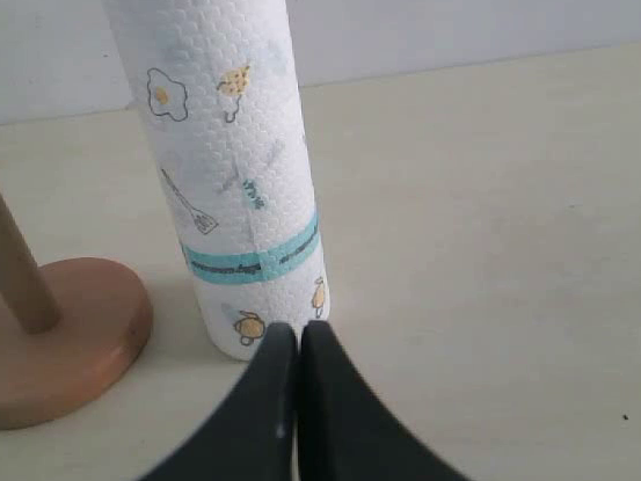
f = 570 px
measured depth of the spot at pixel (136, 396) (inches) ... 13.4
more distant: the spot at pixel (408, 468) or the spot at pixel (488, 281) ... spot at pixel (488, 281)
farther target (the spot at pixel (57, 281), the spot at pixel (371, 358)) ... spot at pixel (57, 281)
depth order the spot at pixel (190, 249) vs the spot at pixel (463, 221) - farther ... spot at pixel (463, 221)
